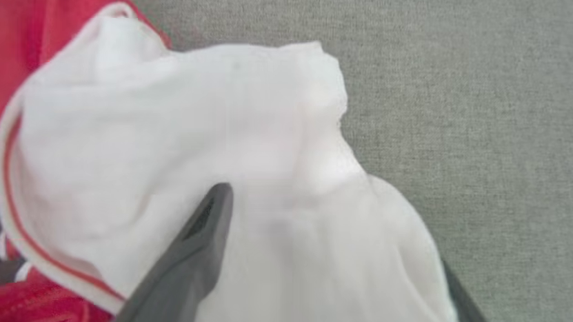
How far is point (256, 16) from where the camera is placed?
6.92 inches

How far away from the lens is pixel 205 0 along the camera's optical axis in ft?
0.584

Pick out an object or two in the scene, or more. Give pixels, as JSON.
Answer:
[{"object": "garment", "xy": [162, 112]}]

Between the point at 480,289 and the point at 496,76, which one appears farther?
the point at 496,76

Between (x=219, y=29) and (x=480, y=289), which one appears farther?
(x=219, y=29)

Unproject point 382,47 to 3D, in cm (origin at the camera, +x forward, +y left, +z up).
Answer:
(17.3, -5.0, 5.9)

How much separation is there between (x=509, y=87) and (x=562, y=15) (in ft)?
0.210

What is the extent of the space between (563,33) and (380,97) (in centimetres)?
11.6

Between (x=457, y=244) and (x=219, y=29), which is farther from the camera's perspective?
(x=219, y=29)

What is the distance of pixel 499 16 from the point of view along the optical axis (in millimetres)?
181

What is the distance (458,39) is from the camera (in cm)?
17.6

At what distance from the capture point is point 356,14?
0.584 feet

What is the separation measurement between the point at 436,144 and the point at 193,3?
0.144m

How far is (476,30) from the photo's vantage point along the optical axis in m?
0.178

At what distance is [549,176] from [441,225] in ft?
0.199

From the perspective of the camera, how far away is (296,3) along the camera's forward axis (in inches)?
7.04

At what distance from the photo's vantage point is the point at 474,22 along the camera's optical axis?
0.589 ft

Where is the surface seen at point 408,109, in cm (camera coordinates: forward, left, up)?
(16.5, -6.0, 2.5)
